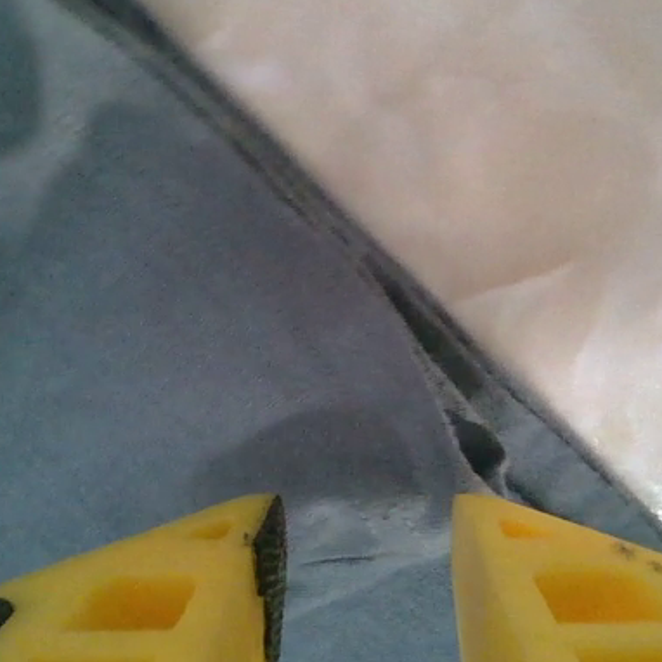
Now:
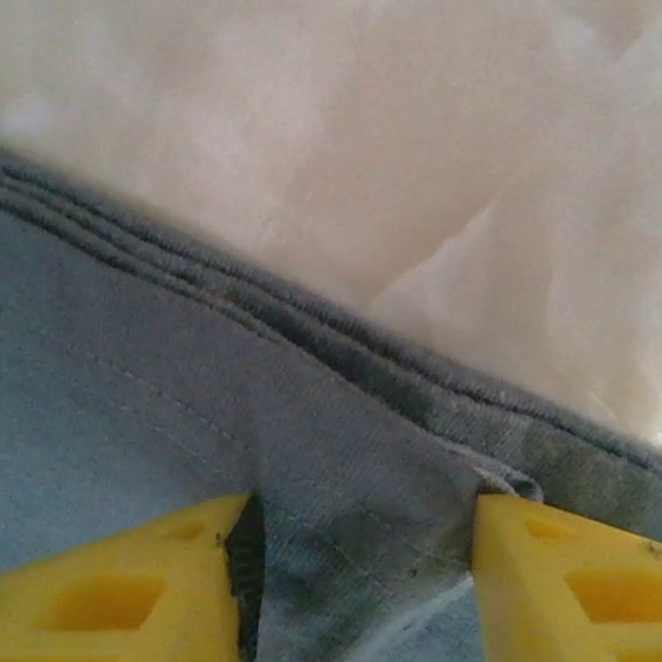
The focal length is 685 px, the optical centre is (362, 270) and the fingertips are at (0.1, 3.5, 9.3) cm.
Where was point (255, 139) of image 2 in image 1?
[427, 159]
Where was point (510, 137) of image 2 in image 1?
[604, 223]
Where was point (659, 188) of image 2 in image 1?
out of view
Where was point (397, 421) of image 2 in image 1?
[448, 392]
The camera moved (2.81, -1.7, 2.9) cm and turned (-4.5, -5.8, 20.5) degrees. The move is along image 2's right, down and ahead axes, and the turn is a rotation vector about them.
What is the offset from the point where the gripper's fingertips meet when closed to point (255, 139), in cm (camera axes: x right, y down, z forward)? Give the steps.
Same point in image 1: (427, 159)
Lens distortion: small
Without the rotation = (427, 159) rotated by (4.5, 5.8, -20.5) degrees = (444, 74)
Disparity in x = 444 − 255 = 189 px
Pixels from centre = 444 − 362 = 82 px
Depth = (focal length × move right − pixels from centre × move ahead) ÷ disparity = (685 × 2.81 − 82 × 2.9) ÷ 189 = (1924.85 − 237.8) ÷ 189 = 1687.05 ÷ 189 = 8.9 cm
Right of the camera = (x − centre x) × depth ÷ focal length = (255 − 362) × 8.9 ÷ 685 = -1.4 cm
Down from the camera = (y − centre y) × depth ÷ focal length = (139 − 270) × 8.9 ÷ 685 = -1.7 cm
Offset = (right, down, depth) − fingertips = (-1.4, -1.7, 8.9) − (0.1, 3.5, 9.3) = (-1.5, -5.2, -0.4) cm
Would closing now pinch that exact spot? no
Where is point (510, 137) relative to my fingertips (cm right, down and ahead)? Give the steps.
Same point in image 1: (604, 223)
Lens distortion: small
Without the rotation = (604, 223) rotated by (4.5, 5.8, -20.5) degrees = (644, 67)
Disparity in x = 644 − 510 = 134 px
Pixels from centre = 644 − 362 = 282 px
Depth = (focal length × move right − pixels from centre × move ahead) ÷ disparity = (685 × 2.81 − 282 × 2.9) ÷ 134 = (1924.85 − 817.8) ÷ 134 = 1107.05 ÷ 134 = 8.3 cm
Right of the camera = (x − centre x) × depth ÷ focal length = (510 − 362) × 8.3 ÷ 685 = 1.8 cm
Down from the camera = (y − centre y) × depth ÷ focal length = (137 − 270) × 8.3 ÷ 685 = -1.6 cm
Offset = (right, down, depth) − fingertips = (1.8, -1.6, 8.3) − (0.1, 3.5, 9.3) = (1.7, -5.1, -1.0) cm
Would closing now pinch that exact spot? no
